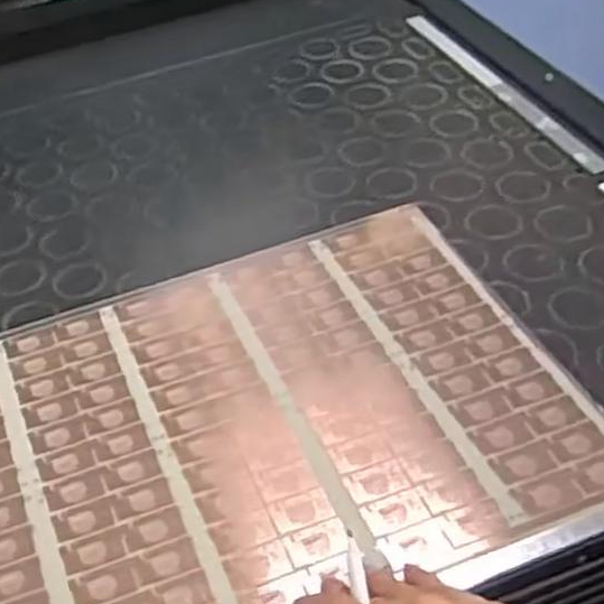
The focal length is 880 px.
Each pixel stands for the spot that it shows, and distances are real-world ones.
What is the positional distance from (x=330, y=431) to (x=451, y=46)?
501mm

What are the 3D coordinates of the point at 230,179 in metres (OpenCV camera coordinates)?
(-0.063, -0.105, 0.772)

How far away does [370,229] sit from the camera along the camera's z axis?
69.9cm

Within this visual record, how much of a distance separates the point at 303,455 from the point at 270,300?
0.473 ft

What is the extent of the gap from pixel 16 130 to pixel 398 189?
1.253 feet

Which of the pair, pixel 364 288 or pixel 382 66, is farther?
pixel 382 66

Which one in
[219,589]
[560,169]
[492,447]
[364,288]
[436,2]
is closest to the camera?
[219,589]

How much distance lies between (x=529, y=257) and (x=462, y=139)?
0.518 ft

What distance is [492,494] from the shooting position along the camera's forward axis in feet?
1.687

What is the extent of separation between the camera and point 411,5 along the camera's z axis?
974mm

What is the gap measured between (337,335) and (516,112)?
0.316 meters

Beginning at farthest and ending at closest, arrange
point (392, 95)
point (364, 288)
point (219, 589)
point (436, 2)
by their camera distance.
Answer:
point (436, 2)
point (392, 95)
point (364, 288)
point (219, 589)

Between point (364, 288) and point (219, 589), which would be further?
point (364, 288)

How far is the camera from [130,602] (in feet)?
1.538

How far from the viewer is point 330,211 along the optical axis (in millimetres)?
728

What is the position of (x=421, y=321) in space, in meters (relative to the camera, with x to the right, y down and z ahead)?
(0.083, 0.014, 0.621)

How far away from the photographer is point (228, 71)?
0.909m

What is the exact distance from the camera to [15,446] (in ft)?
1.816

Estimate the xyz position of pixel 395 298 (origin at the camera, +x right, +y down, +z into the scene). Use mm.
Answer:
(66, -2, 637)

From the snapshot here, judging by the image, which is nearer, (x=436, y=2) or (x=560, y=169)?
(x=560, y=169)

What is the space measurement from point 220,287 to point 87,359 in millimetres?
112

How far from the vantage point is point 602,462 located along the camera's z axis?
521mm

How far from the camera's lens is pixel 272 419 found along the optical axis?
55.9 centimetres
